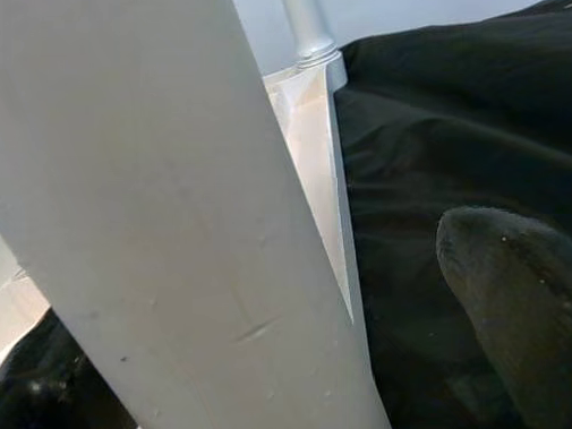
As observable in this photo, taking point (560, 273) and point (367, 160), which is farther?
point (367, 160)

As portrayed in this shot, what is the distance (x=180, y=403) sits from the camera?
0.211ft

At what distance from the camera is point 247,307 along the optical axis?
0.201ft

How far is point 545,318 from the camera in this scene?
0.069m

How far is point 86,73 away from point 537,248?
2.78 inches

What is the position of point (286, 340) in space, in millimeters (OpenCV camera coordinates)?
(0, 18, 65)

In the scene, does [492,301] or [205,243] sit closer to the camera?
[205,243]

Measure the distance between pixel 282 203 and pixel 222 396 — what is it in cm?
2.8

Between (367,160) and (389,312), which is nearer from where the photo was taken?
(389,312)

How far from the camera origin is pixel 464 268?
9.1 centimetres

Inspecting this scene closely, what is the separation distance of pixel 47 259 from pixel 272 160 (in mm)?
32

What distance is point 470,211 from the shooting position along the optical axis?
0.306 feet

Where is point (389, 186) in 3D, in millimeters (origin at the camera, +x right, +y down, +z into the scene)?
(57, -16, 256)

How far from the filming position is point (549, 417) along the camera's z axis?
7.1 cm

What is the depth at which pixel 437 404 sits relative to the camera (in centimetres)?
13.0

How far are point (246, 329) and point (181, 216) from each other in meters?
0.018

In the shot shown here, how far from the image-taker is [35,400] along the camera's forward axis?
57mm
